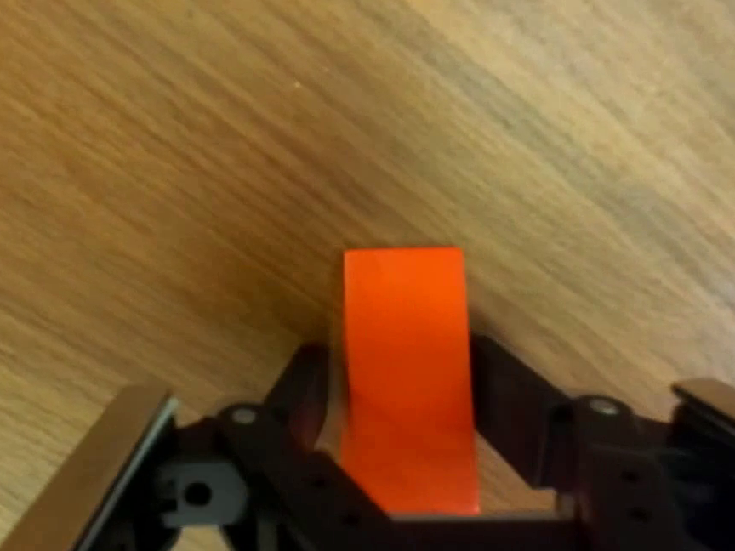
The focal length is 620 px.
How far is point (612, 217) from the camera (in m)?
0.157
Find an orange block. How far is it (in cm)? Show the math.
Position in the image: (409, 340)
Opposite edges: (347, 384), (470, 379)
Span in pixels = √((470 - 347)² + (384 - 379)²) = 123 px
Physical span ≈ 3.0 cm
Distance = focal length × physical span / span in pixels = 620 × 3.0 / 123 = 15.1 cm
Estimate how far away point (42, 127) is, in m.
0.144
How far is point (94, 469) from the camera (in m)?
0.104
